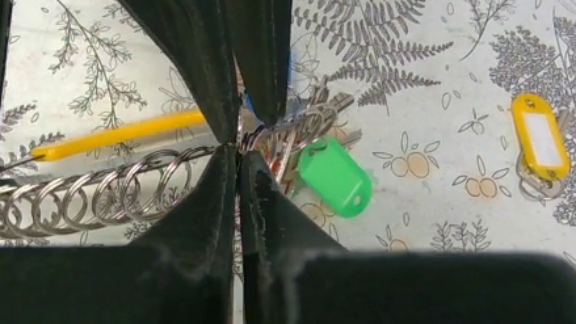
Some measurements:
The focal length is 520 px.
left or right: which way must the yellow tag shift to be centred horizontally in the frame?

left

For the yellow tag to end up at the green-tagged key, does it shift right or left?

left

